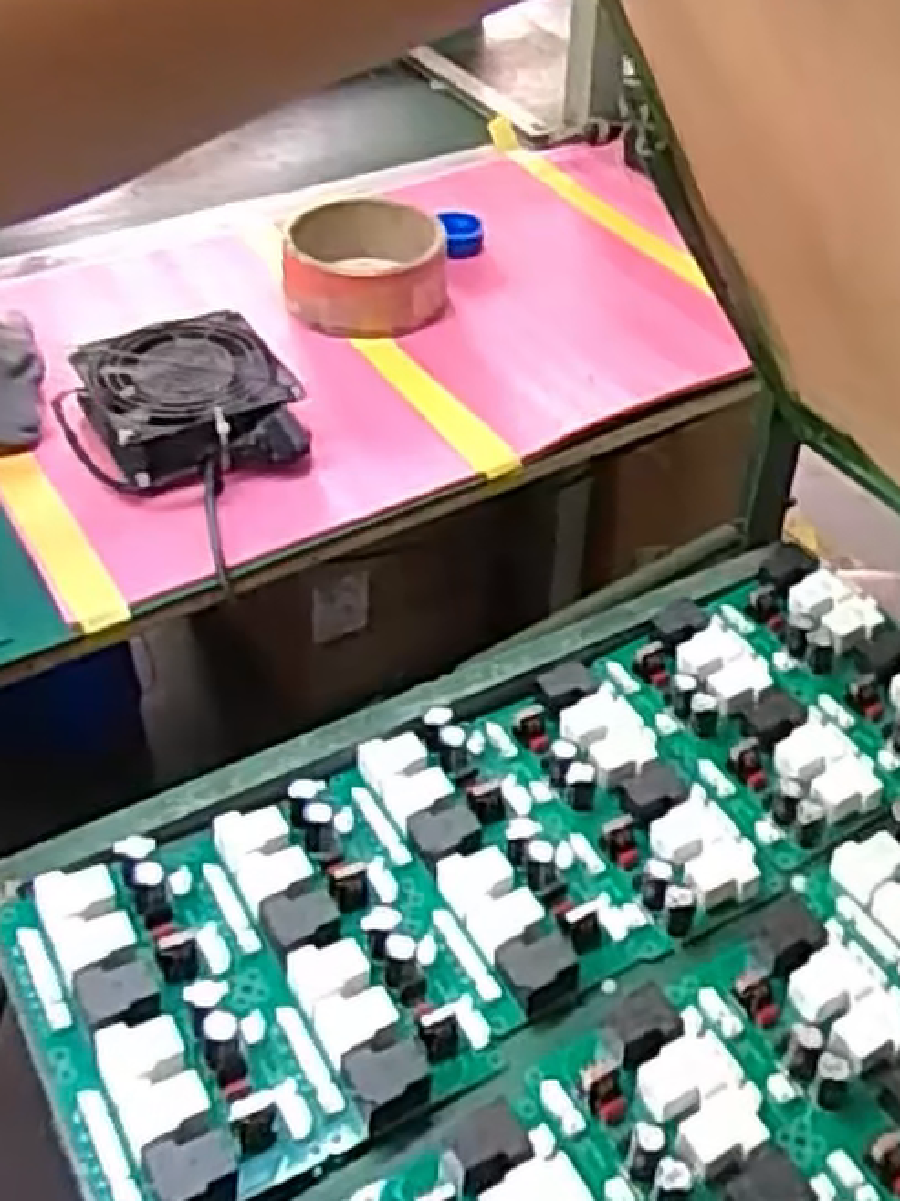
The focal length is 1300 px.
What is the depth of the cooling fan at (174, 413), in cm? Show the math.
Endpoints: (86, 419), (299, 382)
Real span: about 14.0 cm
Span in the image = sqrt((299 - 86)^2 + (419 - 382)^2) = 216 px
Depth = focal length * real span / span in the image = 1300 * 14.0 / 216 = 84.3 cm
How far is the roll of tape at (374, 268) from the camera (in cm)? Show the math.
Endpoints: (280, 268), (445, 268)
Real span: about 12.6 cm
Span in the image = 445 - 280 = 165 px
Depth = focal length * real span / span in the image = 1300 * 12.6 / 165 = 99.3 cm
